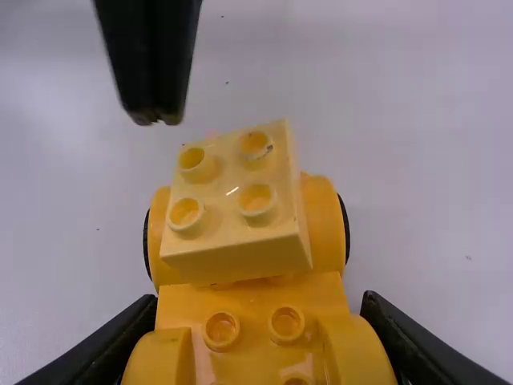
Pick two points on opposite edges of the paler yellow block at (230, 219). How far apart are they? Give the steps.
Physical span: about 3.8 cm
Edge pixels: (219, 136), (239, 280)
Apparent span = sqrt((239 - 219)^2 + (280 - 136)^2) = 145 px
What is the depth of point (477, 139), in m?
0.154
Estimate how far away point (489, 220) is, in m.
0.123
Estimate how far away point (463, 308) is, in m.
0.102
